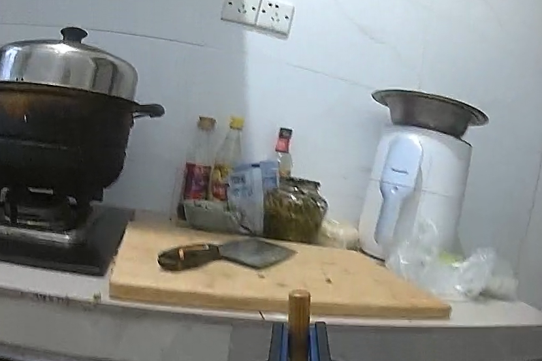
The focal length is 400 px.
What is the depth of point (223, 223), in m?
0.72
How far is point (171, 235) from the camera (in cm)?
62.5
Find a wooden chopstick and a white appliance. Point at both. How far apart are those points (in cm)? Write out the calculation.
Wooden chopstick: at (298, 300), depth: about 12.3 cm
White appliance: at (418, 179), depth: about 77.9 cm
Offset in the image plane: about 27.4 cm
Depth offset = 77.9 - 12.3 = 65.6 cm
Distance = sqrt(offset in the image plane^2 + depth offset^2) = sqrt(27.4^2 + 65.6^2) = 71.1 cm
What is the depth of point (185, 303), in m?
0.40
